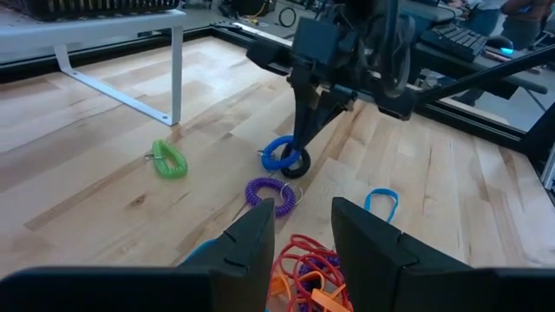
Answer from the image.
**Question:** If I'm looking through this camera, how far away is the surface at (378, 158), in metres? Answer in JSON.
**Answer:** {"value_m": 0.407}

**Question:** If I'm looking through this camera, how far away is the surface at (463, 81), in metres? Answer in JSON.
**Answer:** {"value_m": 0.514}

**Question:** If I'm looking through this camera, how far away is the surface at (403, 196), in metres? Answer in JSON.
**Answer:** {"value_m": 0.350}

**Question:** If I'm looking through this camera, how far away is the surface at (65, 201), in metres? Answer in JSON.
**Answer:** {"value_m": 0.244}

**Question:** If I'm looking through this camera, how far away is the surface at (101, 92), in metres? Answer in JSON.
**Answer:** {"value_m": 0.392}

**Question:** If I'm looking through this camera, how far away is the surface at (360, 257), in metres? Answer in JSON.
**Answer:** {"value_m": 0.080}

